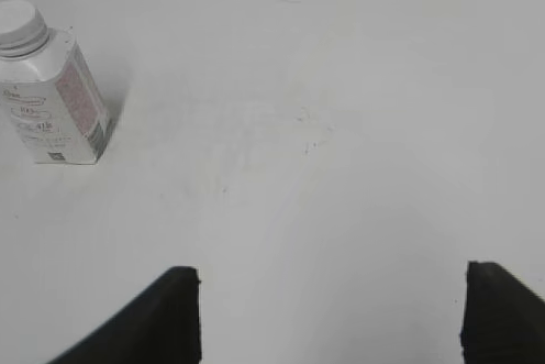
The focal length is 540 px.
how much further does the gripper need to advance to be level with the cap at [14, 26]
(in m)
about 0.277m

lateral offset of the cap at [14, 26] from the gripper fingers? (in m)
left 0.205m

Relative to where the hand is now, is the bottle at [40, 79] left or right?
left

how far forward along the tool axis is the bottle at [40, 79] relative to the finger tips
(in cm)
about 28.0cm

